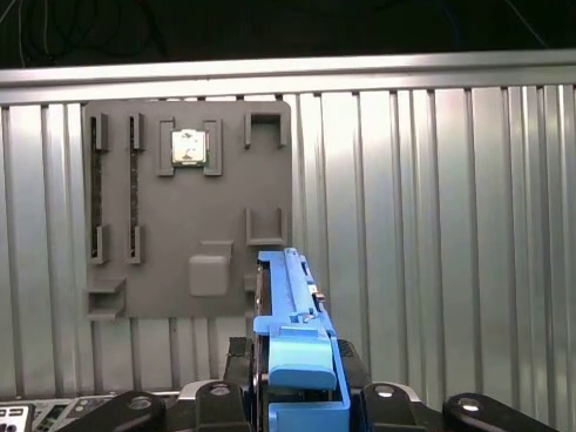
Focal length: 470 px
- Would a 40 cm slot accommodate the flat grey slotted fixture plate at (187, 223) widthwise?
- Yes
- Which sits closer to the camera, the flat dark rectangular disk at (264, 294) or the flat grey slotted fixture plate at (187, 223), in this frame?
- The flat dark rectangular disk is closest.
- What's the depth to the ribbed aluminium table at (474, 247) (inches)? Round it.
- About 19 in from the camera.
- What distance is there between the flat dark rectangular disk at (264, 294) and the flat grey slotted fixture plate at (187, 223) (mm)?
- roughly 284 mm
